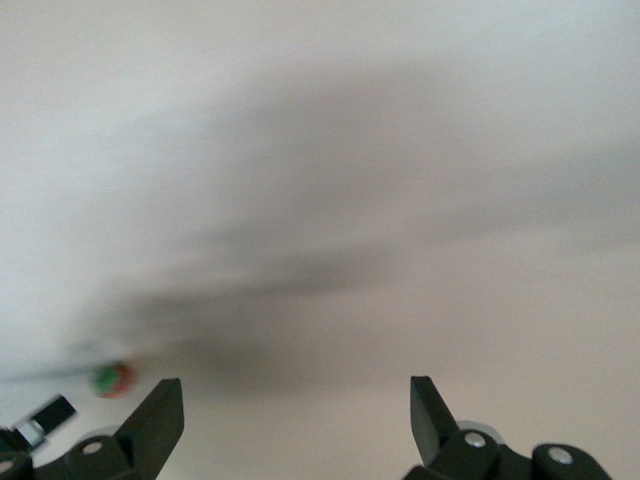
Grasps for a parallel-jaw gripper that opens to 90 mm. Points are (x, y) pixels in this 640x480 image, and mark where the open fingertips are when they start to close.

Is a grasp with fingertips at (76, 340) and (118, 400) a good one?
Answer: No

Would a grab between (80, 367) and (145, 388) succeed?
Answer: Yes

